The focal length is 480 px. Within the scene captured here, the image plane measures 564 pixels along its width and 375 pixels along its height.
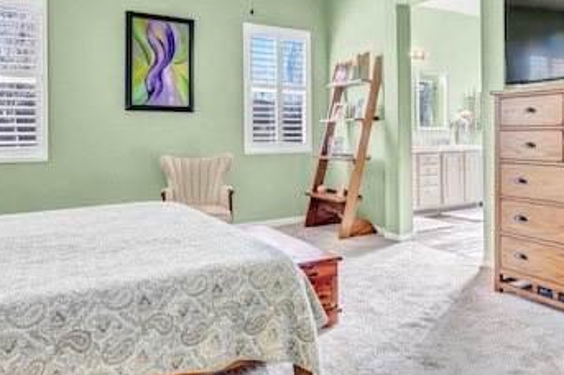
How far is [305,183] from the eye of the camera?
5894 millimetres

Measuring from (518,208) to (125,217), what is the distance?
8.23 feet

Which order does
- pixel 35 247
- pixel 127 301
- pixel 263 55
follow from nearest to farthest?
pixel 127 301, pixel 35 247, pixel 263 55

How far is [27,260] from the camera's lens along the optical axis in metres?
2.07

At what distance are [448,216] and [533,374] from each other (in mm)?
4071

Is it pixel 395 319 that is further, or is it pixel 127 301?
pixel 395 319

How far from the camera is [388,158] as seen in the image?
4.98 m

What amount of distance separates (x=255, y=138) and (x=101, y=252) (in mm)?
3447

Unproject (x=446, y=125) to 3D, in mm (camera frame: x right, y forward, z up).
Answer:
(2469, 7125, 945)

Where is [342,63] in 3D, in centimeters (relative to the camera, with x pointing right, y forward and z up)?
(72, 551, 147)

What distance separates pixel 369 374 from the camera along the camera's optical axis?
2.38 metres

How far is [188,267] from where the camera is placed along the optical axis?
1.95 metres

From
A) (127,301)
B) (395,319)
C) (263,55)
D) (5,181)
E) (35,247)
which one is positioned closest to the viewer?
(127,301)

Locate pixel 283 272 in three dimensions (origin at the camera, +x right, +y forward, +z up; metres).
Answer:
(0.01, 2.08, -0.34)

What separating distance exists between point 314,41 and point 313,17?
31 cm

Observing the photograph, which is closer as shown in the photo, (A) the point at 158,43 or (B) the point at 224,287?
(B) the point at 224,287

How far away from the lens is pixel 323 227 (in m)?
5.52

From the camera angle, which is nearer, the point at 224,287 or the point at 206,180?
the point at 224,287

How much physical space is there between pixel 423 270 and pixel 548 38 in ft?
6.42

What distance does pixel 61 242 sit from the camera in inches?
92.8

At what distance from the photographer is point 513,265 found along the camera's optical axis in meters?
3.29

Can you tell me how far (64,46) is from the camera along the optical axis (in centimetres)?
436

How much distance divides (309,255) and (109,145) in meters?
2.69
